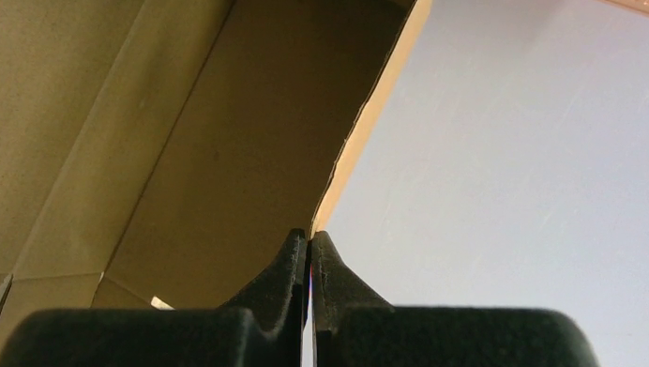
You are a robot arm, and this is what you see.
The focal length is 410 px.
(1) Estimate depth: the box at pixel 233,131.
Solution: 20.6 cm
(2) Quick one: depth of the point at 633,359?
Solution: 54.5 cm
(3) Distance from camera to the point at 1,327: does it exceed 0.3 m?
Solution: no
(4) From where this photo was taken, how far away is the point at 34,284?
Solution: 16.9 cm
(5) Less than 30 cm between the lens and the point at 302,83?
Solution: yes
